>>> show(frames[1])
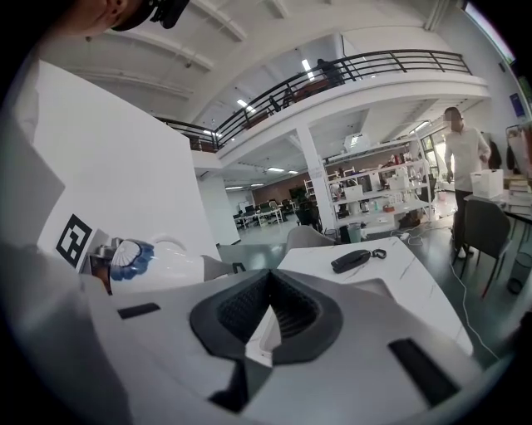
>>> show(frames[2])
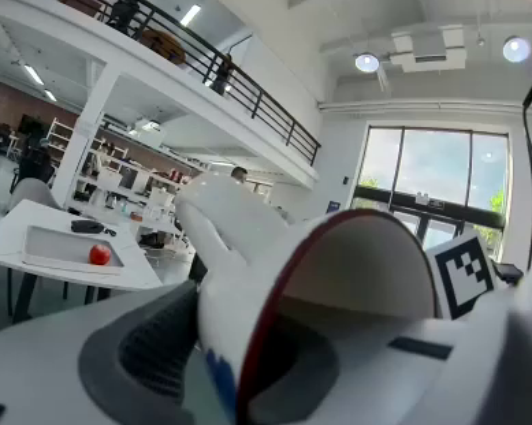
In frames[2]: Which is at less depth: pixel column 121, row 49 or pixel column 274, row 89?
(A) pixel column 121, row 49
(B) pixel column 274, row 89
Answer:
A
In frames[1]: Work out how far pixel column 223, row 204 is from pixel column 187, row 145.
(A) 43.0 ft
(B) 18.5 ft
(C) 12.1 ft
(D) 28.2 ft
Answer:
C
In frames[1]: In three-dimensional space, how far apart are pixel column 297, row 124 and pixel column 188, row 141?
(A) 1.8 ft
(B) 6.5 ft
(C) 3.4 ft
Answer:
B
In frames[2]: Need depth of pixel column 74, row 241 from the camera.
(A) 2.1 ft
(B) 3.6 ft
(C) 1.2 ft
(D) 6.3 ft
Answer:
A
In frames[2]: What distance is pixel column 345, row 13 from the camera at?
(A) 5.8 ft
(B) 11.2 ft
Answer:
B
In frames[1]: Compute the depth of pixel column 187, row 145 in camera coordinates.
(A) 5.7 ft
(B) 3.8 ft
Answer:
B
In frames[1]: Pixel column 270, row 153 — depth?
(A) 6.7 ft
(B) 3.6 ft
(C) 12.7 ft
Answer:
C
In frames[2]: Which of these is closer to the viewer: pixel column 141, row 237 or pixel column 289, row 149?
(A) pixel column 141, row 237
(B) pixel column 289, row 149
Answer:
A
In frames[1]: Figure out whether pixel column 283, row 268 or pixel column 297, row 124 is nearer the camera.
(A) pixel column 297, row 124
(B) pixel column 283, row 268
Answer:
B
